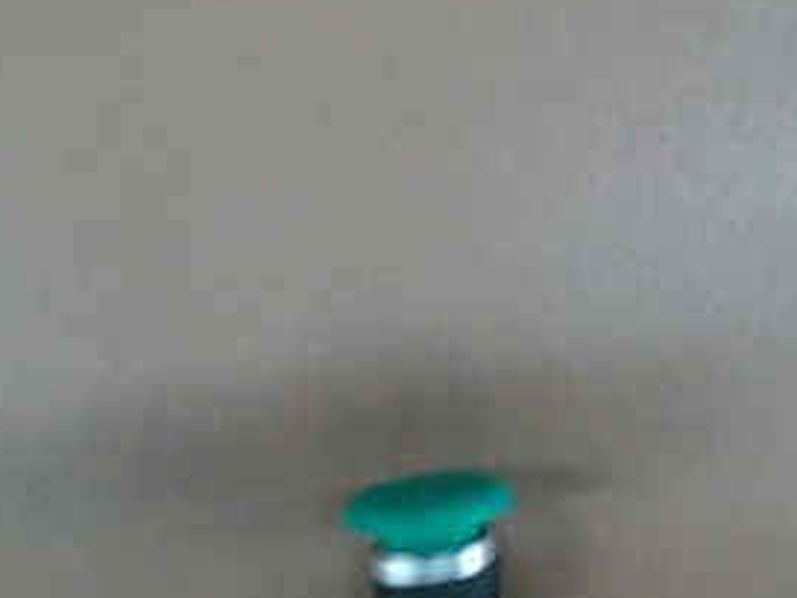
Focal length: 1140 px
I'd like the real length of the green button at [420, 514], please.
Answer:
0.035 m
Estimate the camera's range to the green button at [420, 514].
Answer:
0.257 m
